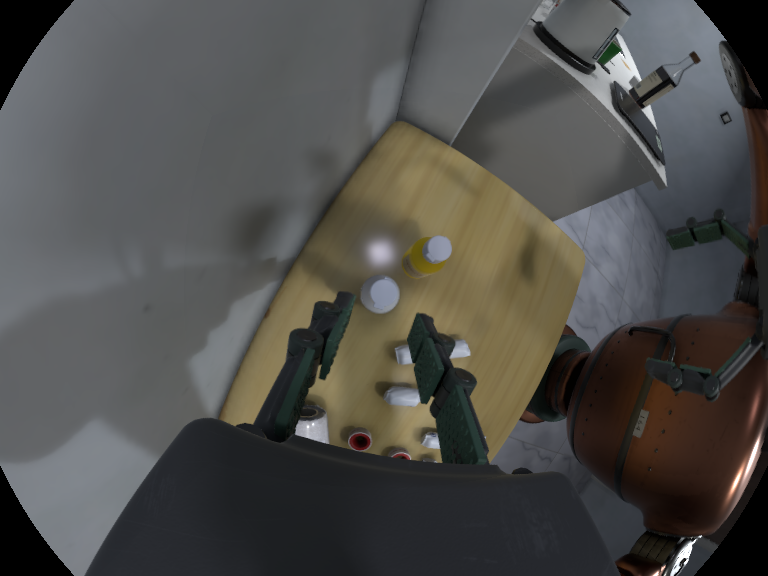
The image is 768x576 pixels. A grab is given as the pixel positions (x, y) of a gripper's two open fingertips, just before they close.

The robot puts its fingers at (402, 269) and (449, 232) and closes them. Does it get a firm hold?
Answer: Yes

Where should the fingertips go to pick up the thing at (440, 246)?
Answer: [[413, 235], [441, 277]]

